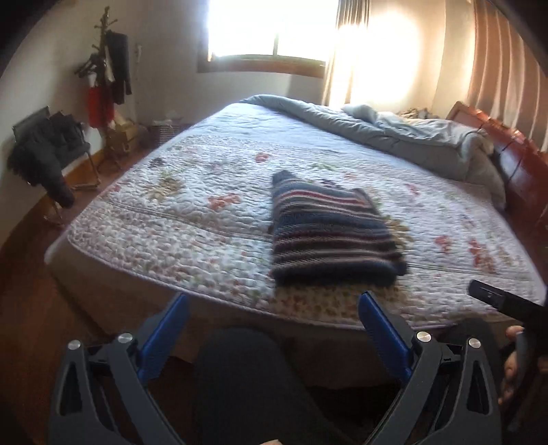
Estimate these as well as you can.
Estimate the distance between the camera and the spot at column 399, row 107.
171.2 centimeters
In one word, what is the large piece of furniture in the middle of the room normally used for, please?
Sleeping
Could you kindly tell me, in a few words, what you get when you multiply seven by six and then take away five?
You get thirty-seven.
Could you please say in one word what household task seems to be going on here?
Folding
Camera distance of the rumpled grey duvet seen at column 394, row 134?
95.9 centimeters
Give the depth of the floral quilt seen at column 192, row 219 relative to the camera.
42.5 centimeters
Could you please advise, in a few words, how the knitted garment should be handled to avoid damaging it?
Gently, without stretching the knit.
